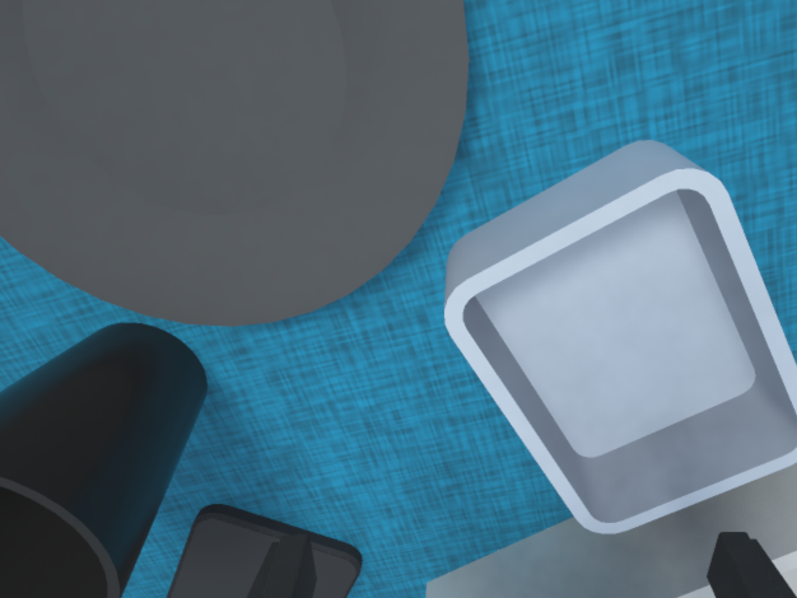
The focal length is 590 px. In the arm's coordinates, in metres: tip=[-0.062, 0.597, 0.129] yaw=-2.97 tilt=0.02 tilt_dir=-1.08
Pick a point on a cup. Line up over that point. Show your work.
Cup: pixel (92, 472)
Spot straight below the gripper: (497, 399)
Error right in the image ≈ -0.107 m
Error up in the image ≈ 0.003 m
Image right, in the arm's axes = (cos(yaw), sin(yaw)) = (cos(-2.97), sin(-2.97)) = (-0.985, -0.171)
Image up, in the arm's axes = (-sin(yaw), cos(yaw)) = (0.171, -0.985)
Move = error right × image right + error up × image up = -0.107 × (-0.985, -0.171) + 0.003 × (0.171, -0.985) = (0.106, 0.015) m
Goal = tip + move = (-0.062, 0.597) + (0.106, 0.015) = (0.044, 0.612) m
Length of the move = √(0.106² + 0.015²) = 0.107 m
Lined up before the move (within 0.02 m)? 0.107 ≥ 0.02, so no
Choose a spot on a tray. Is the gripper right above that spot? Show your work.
Tray: pixel (630, 339)
Spot straight below the gripper: (497, 399)
Error right in the image ≈ 0.051 m
Error up in the image ≈ 0.002 m
Image right, in the arm's axes = (cos(yaw), sin(yaw)) = (cos(-2.97), sin(-2.97)) = (-0.985, -0.171)
Image up, in the arm's axes = (-sin(yaw), cos(yaw)) = (0.171, -0.985)
Move = error right × image right + error up × image up = 0.051 × (-0.985, -0.171) + 0.002 × (0.171, -0.985) = (-0.050, -0.011) m
Goal = tip + move = (-0.062, 0.597) + (-0.050, -0.011) = (-0.112, 0.586) m
Length of the move = √((-0.050)² + (-0.011)²) = 0.051 m
Lined up (within 0.02 m)? 0.051 ≥ 0.02, so no
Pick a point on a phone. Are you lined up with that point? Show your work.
Phone: pixel (229, 574)
Spot straight below the gripper: (497, 399)
Error right in the image ≈ -0.115 m
Error up in the image ≈ -0.116 m
Image right, in the arm's axes = (cos(yaw), sin(yaw)) = (cos(-2.97), sin(-2.97)) = (-0.985, -0.171)
Image up, in the arm's axes = (-sin(yaw), cos(yaw)) = (0.171, -0.985)
Move = error right × image right + error up × image up = -0.115 × (-0.985, -0.171) + (-0.116) × (0.171, -0.985) = (0.093, 0.134) m
Goal = tip + move = (-0.062, 0.597) + (0.093, 0.134) = (0.031, 0.731) m
Length of the move = √(0.093² + 0.134²) = 0.163 m
Lined up (within 0.02 m)? 0.163 ≥ 0.02, so no
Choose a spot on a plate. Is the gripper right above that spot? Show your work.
Plate: pixel (225, 125)
Spot straight below the gripper: (497, 399)
Error right in the image ≈ -0.083 m
Error up in the image ≈ 0.078 m
Image right, in the arm's axes = (cos(yaw), sin(yaw)) = (cos(-2.97), sin(-2.97)) = (-0.985, -0.171)
Image up, in the arm's axes = (-sin(yaw), cos(yaw)) = (0.171, -0.985)
Move = error right × image right + error up × image up = -0.083 × (-0.985, -0.171) + 0.078 × (0.171, -0.985) = (0.095, -0.063) m
Goal = tip + move = (-0.062, 0.597) + (0.095, -0.063) = (0.033, 0.534) m
Length of the move = √(0.095² + (-0.063)²) = 0.114 m
Lined up (within 0.02 m)? 0.114 ≥ 0.02, so no
